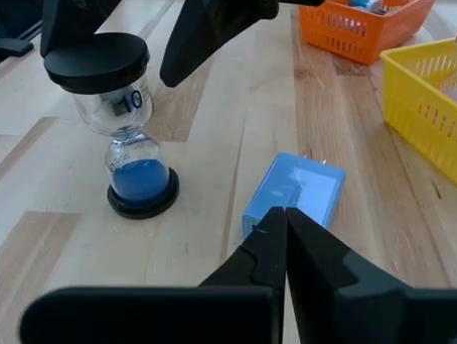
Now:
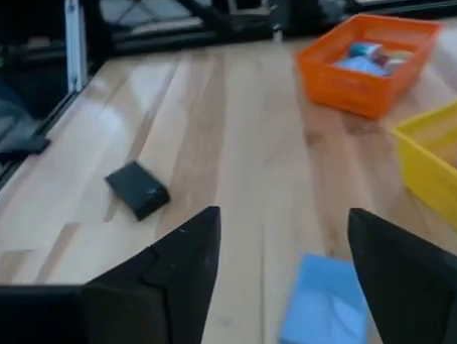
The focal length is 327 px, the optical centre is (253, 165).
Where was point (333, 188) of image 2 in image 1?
[315, 115]
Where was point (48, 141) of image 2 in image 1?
[31, 46]
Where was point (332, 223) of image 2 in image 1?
[310, 142]
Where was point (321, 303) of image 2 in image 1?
[289, 190]
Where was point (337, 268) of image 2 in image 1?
[309, 166]
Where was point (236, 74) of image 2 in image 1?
hidden
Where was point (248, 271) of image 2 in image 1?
[221, 172]
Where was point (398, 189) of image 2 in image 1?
[377, 122]
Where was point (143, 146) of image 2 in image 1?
hidden
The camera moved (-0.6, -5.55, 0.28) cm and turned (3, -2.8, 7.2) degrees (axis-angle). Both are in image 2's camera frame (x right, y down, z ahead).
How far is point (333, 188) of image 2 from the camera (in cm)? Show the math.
In image 1: (315, 115)
Lens distortion: small
Corrected for the turn = (315, 115) rotated by (-3, 2.8, -7.2) degrees = (325, 124)
Disparity in y = 124 - 188 = -64 px
Pixels from centre = 124 - 165 = -41 px
Depth = (focal length * move down - pixels from centre * move ahead) / disparity = (327 * (-5.55) - (-41) * 0.28) / (-64) = (-1814.85 - (-11.48)) / (-64) = -1803.37 / (-64) = 28.2 cm
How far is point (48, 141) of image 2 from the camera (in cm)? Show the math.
In image 1: (31, 46)
Lens distortion: small
Corrected for the turn = (31, 46) rotated by (-3, 2.8, -7.2) degrees = (45, 95)
Disparity in y = 95 - 141 = -46 px
Pixels from centre = 95 - 165 = -70 px
Depth = (focal length * move down - pixels from centre * move ahead) / disparity = (327 * (-5.55) - (-70) * 0.28) / (-46) = (-1814.85 - (-19.6)) / (-46) = -1795.25 / (-46) = 39.0 cm
